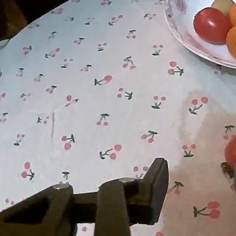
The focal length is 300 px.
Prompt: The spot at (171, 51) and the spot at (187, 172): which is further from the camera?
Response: spot at (171, 51)

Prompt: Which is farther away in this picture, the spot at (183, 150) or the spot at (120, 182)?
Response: spot at (183, 150)

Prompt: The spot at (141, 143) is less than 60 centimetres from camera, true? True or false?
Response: True.

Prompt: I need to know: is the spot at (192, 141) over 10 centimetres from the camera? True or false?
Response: True.

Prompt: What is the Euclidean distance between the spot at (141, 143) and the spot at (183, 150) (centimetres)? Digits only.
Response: 3.3

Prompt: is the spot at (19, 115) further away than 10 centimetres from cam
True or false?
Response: True.

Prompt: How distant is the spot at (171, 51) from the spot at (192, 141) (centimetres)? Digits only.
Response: 9.7

